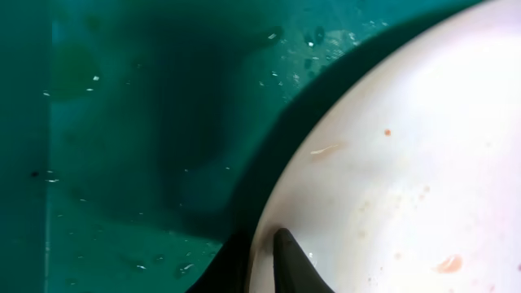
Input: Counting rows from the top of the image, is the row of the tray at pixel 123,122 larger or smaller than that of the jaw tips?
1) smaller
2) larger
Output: 1
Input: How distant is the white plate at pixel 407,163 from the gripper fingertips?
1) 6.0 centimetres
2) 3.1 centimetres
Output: 1
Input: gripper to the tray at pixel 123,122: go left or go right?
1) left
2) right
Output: 1
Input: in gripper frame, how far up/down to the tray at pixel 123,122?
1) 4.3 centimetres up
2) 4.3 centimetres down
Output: 1
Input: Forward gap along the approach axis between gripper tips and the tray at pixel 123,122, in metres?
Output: 0.008 metres
